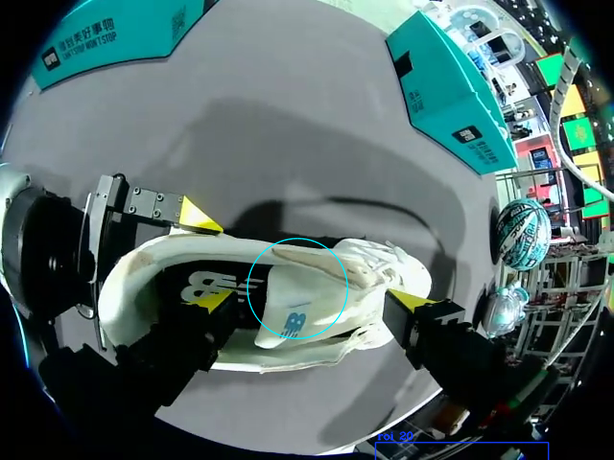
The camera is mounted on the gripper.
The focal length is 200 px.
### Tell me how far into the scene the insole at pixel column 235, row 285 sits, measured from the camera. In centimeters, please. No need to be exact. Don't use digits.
thirteen centimetres

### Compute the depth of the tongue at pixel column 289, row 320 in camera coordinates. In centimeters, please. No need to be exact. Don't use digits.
ten centimetres

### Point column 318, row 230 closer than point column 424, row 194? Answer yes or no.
yes

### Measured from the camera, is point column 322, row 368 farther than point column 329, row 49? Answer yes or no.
no

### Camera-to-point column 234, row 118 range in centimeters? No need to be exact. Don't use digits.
eighteen centimetres

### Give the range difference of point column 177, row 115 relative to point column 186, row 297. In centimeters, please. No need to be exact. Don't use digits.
four centimetres

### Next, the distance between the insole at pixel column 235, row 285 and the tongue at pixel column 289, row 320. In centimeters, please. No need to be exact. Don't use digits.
six centimetres

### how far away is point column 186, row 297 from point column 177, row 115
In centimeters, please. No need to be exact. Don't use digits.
eighteen centimetres

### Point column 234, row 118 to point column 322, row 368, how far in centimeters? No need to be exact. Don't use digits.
thirty centimetres

